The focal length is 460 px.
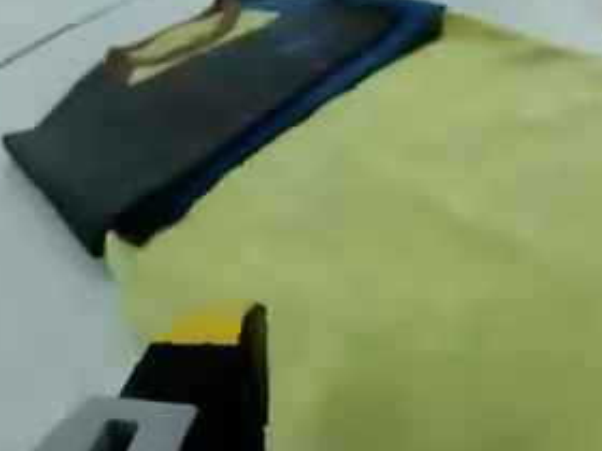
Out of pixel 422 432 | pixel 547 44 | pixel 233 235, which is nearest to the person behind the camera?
pixel 422 432

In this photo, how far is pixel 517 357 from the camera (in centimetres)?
15.9

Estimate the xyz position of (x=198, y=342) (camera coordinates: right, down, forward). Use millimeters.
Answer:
(-26, 28, 106)

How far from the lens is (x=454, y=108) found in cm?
26.5

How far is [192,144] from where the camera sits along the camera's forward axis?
25.6cm

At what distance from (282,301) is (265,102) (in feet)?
0.441

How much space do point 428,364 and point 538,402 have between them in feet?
0.144

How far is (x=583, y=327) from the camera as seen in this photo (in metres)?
0.159

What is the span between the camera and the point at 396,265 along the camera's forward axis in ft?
0.655

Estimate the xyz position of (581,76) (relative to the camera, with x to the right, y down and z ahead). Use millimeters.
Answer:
(201, -106, 273)

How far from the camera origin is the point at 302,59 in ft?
1.016

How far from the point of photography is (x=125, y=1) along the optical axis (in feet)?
1.498

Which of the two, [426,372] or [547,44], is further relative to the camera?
[547,44]

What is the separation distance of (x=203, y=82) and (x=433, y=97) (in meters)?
0.157

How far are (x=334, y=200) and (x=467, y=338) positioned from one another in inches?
3.75

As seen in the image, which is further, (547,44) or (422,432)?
(547,44)

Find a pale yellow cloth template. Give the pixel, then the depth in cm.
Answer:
[471,256], 19.4 cm

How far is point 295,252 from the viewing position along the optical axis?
0.698ft
